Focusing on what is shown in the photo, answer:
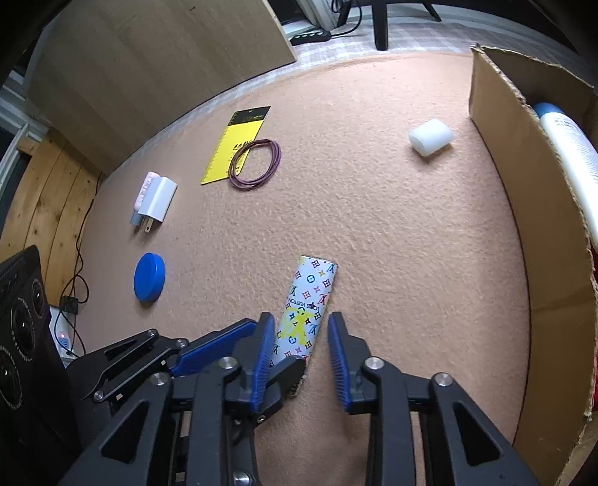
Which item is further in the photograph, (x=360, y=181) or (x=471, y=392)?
(x=360, y=181)

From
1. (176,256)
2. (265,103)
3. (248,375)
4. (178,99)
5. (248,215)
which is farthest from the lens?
(178,99)

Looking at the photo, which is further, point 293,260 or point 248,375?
point 293,260

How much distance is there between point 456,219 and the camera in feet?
0.371

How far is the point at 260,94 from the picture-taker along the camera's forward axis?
0.232 metres

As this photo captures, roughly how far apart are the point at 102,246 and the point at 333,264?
429 millimetres

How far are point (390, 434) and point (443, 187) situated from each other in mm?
134

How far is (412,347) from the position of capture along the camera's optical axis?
0.337 feet

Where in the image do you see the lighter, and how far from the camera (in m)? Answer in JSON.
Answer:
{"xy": [307, 311], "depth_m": 0.120}

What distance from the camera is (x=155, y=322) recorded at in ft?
0.612

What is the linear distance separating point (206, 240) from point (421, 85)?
0.238 metres

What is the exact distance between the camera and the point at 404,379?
63 millimetres

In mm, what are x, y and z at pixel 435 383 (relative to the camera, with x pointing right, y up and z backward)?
(47, -47, -58)

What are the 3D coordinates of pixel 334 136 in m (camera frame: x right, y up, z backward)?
(0.028, 0.083, -0.166)

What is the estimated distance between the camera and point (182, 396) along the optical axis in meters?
0.058

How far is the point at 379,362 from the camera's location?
73 mm

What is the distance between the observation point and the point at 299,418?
11.1cm
